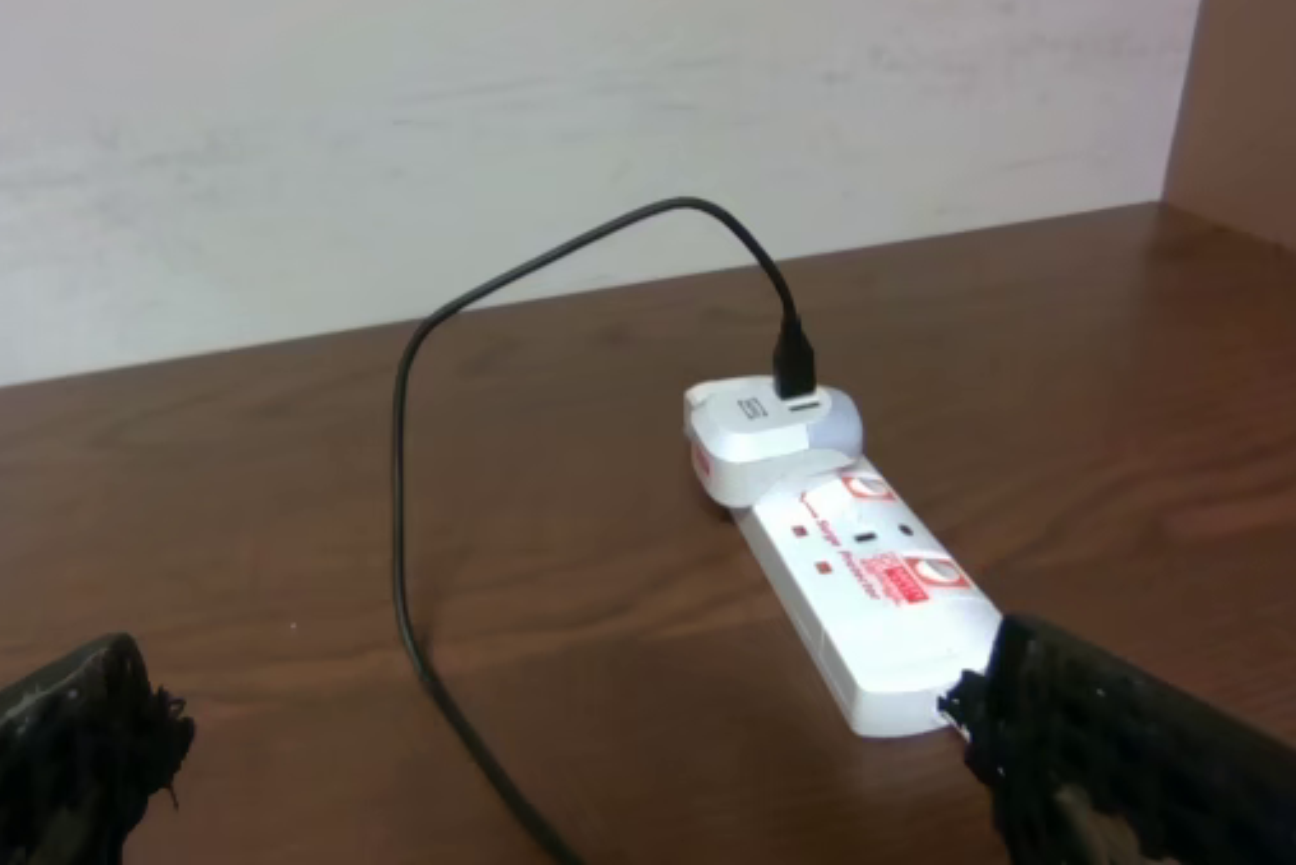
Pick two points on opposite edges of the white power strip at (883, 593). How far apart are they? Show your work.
Real span ≈ 6.3 cm
Edge pixels: (802, 639), (949, 558)
Apparent span = sqrt((949 - 802)^2 + (639 - 558)^2) = 168 px
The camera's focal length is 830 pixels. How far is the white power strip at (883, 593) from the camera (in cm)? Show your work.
Distance from the camera = focal length * real span / apparent span = 830 * 6.3 / 168 = 31.1 cm
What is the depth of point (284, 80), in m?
0.526
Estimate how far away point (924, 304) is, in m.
0.542
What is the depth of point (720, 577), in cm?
34.9
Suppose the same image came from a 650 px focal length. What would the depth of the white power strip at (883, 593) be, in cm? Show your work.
Distance from the camera = focal length * real span / apparent span = 650 * 6.3 / 168 = 24.4 cm
